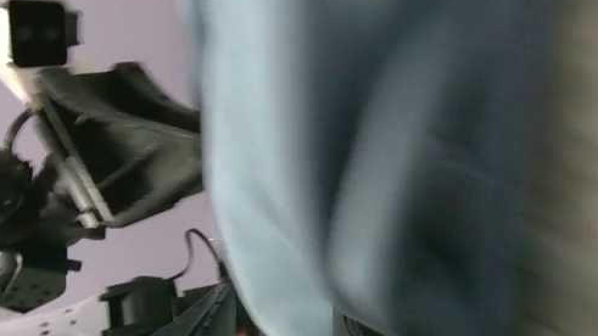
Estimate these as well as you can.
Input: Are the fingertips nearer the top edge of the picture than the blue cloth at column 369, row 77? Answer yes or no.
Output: no
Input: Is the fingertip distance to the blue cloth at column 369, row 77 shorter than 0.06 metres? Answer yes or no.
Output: no
